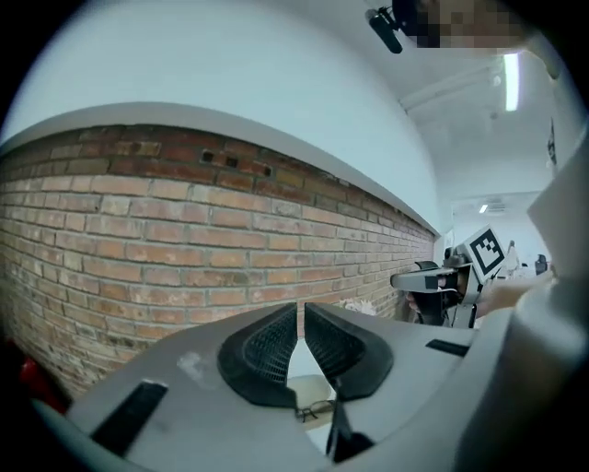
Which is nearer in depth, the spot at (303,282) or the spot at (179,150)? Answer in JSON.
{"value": "spot at (179,150)"}

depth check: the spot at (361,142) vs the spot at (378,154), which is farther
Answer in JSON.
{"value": "spot at (378,154)"}

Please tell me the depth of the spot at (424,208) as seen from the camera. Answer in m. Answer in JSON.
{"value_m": 1.010}

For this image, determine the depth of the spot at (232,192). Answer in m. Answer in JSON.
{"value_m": 0.386}

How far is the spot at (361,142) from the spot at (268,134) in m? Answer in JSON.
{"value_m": 0.397}

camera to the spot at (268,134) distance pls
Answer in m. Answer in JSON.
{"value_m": 0.322}

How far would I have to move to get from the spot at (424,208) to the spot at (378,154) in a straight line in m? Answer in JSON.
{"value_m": 0.921}

